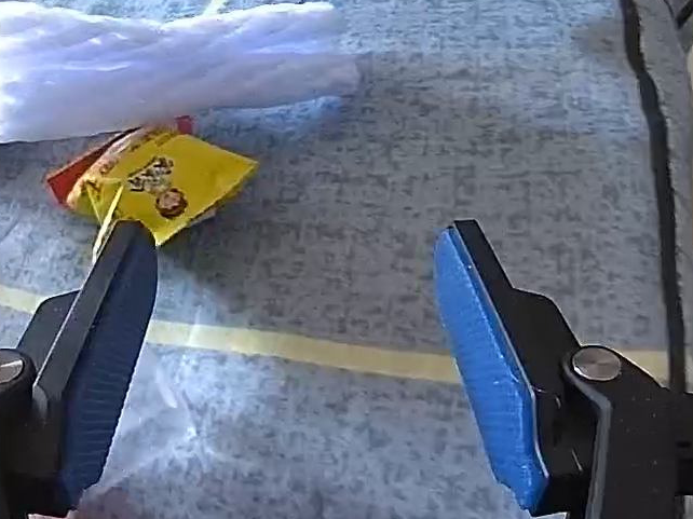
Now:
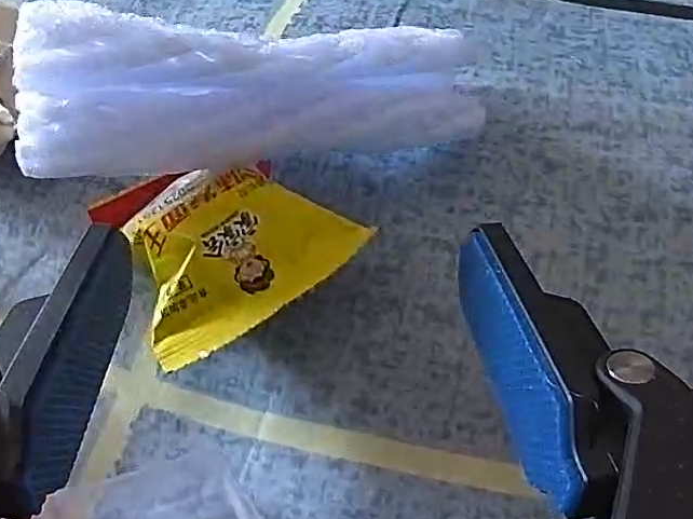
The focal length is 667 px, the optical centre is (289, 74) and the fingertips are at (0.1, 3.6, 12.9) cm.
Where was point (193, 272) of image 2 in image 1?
[123, 204]
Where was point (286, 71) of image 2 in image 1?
[185, 43]
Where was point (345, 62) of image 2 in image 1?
[233, 32]
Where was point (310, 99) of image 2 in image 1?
[209, 65]
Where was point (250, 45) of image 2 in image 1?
[155, 25]
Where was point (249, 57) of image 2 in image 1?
[154, 34]
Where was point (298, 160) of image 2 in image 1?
[214, 123]
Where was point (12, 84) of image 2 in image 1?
out of view
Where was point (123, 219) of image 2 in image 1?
[75, 179]
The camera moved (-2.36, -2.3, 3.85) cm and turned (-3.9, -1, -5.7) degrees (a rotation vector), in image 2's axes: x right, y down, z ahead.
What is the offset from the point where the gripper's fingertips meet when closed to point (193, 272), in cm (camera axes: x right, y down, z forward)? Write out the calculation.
Same point in image 1: (123, 204)
Lens distortion: small
Without the rotation = (123, 204) rotated by (3.9, 1, 5.7) degrees = (127, 141)
Parallax in y = 141 - 272 = -131 px
Pixels from centre = 141 - 74 = 67 px
Depth = (focal length · move down - pixels from centre · move ahead) / parallax = (667 · (-2.3) - 67 · 3.85) / (-131) = (-1534.1 - 257.95) / (-131) = -1792.05 / (-131) = 13.7 cm
Right of the camera = (x - centre x) · depth / focal length = (193 - 289) · 13.7 / 667 = -2.0 cm
Down from the camera = (y - centre y) · depth / focal length = (272 - 74) · 13.7 / 667 = 4.1 cm
From the fingertips = (right, down, depth) - fingertips = (-2.0, 4.1, 13.7) - (0.1, 3.6, 12.9) = (-2.1, 0.5, 0.8) cm
Between the fingers? maybe
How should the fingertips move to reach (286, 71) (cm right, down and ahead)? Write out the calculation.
Same point in image 1: (185, 43)
Lens distortion: small
Without the rotation = (185, 43) rotated by (3.9, 1, 5.7) degrees = (202, -12)
Parallax in x = 202 - 286 = -84 px
Pixels from centre = 202 - 289 = -87 px
Depth = (focal length · move right - pixels from centre · move ahead) / parallax = (667 · (-2.36) - (-87) · 3.85) / (-84) = (-1574.12 - (-334.95)) / (-84) = -1239.17 / (-84) = 14.8 cm
Right of the camera = (x - centre x) · depth / focal length = (286 - 289) · 14.8 / 667 = -0.1 cm
Down from the camera = (y - centre y) · depth / focal length = (71 - 74) · 14.8 / 667 = -0.1 cm
From the fingertips = (right, down, depth) - fingertips = (-0.1, -0.1, 14.8) - (0.1, 3.6, 12.9) = (-0.2, -3.7, 1.9) cm
Between the fingers? no
